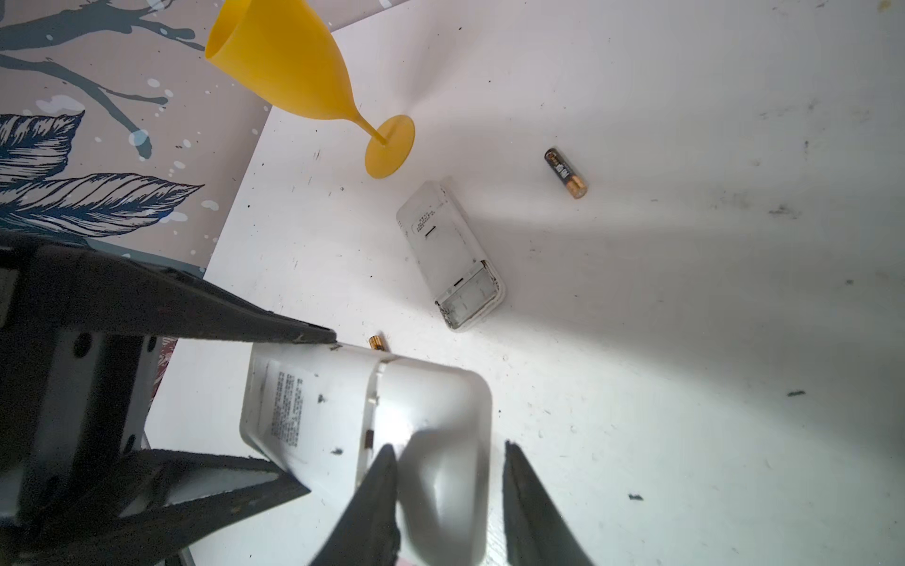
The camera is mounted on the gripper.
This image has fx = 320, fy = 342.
As seen from the camera, a string stretched from the gripper to the battery at (573, 181) would run in which direction, right or left?
right
If you tore the picture into two strips with a vertical tear separating the battery at (573, 181) from the glossy yellow goblet, which strip would the glossy yellow goblet be on, the right or left strip?
left
After a horizontal flip of this photo, the gripper would be on which side of the glossy yellow goblet: right or left?
left
